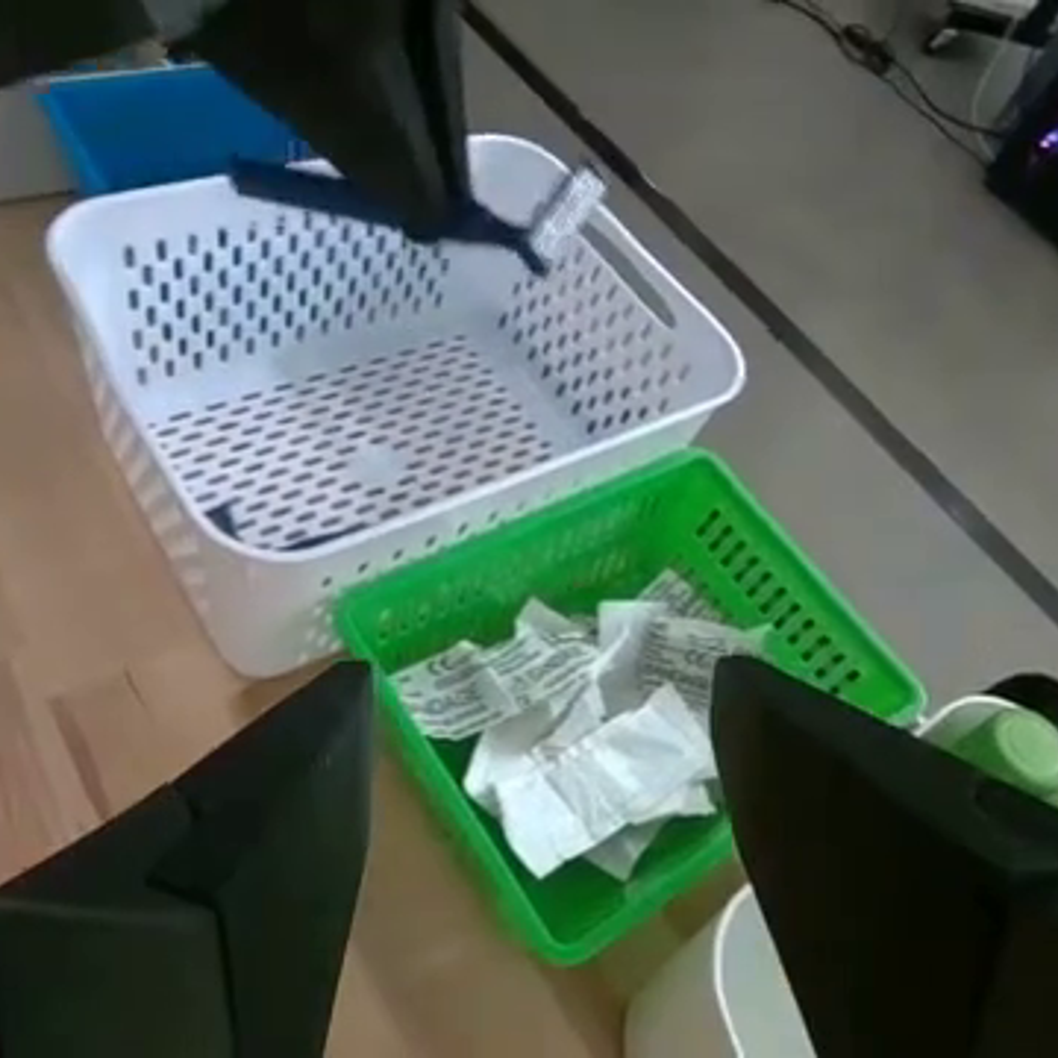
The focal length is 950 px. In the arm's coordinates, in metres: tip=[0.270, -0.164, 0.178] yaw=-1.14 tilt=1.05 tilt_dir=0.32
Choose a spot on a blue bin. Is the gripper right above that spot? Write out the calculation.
Blue bin: at (151, 127)
Spot straight below the gripper: (365, 1035)
Gap right in the picture ≈ -0.122 m
Gap up in the picture ≈ 0.334 m
Picture right, in the arm's axes = (cos(yaw), sin(yaw)) = (cos(-1.14), sin(-1.14)) = (0.418, -0.909)
Picture up, in the arm's axes = (-sin(yaw), cos(yaw)) = (0.909, 0.418)
Move = gap right × picture right + gap up × picture up = -0.122 × (0.418, -0.909) + 0.334 × (0.909, 0.418) = (0.253, 0.251) m
New position = tip + move = (0.270, -0.164) + (0.253, 0.251) = (0.523, 0.087) m
Distance to move = √(0.253² + 0.251²) = 0.356 m
Lined up (within 0.02 m)? 0.356 ≥ 0.02, so no
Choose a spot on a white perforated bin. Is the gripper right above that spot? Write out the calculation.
White perforated bin: at (368, 392)
Spot straight below the gripper: (365, 1035)
Gap right in the picture ≈ -0.016 m
Gap up in the picture ≈ 0.234 m
Picture right, in the arm's axes = (cos(yaw), sin(yaw)) = (cos(-1.14), sin(-1.14)) = (0.418, -0.909)
Picture up, in the arm's axes = (-sin(yaw), cos(yaw)) = (0.909, 0.418)
Move = gap right × picture right + gap up × picture up = -0.016 × (0.418, -0.909) + 0.234 × (0.909, 0.418) = (0.206, 0.112) m
New position = tip + move = (0.270, -0.164) + (0.206, 0.112) = (0.476, -0.052) m
Distance to move = √(0.206² + 0.112²) = 0.234 m
Lined up (within 0.02 m)? 0.234 ≥ 0.02, so no
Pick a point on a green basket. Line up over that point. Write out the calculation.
Green basket: at (668, 518)
Spot straight below the gripper: (365, 1035)
Gap right in the picture ≈ 0.096 m
Gap up in the picture ≈ 0.167 m
Picture right, in the arm's axes = (cos(yaw), sin(yaw)) = (cos(-1.14), sin(-1.14)) = (0.418, -0.909)
Picture up, in the arm's axes = (-sin(yaw), cos(yaw)) = (0.909, 0.418)
Move = gap right × picture right + gap up × picture up = 0.096 × (0.418, -0.909) + 0.167 × (0.909, 0.418) = (0.192, -0.017) m
New position = tip + move = (0.270, -0.164) + (0.192, -0.017) = (0.462, -0.181) m
Distance to move = √(0.192² + (-0.017)²) = 0.193 m
Lined up before moving (within 0.02 m)? 0.193 ≥ 0.02, so no
